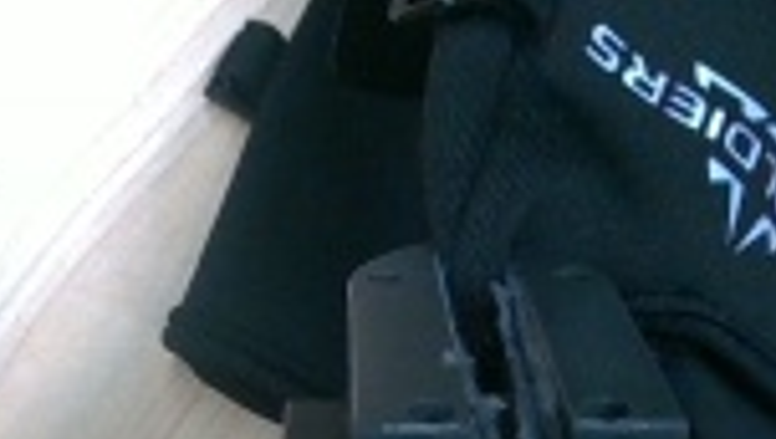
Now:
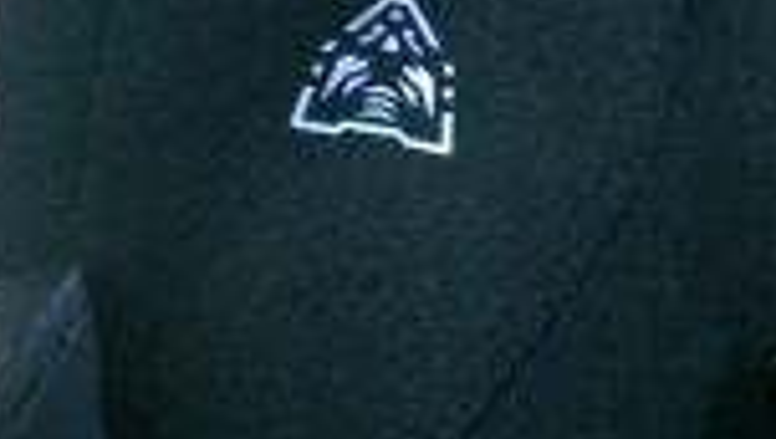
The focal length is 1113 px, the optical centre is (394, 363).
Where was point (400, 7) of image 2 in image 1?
out of view
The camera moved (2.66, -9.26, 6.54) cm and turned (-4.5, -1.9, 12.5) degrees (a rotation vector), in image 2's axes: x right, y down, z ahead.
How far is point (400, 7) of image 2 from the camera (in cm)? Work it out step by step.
Match in image 1: out of view, so can't triangulate
Depth ~ 9.4 cm
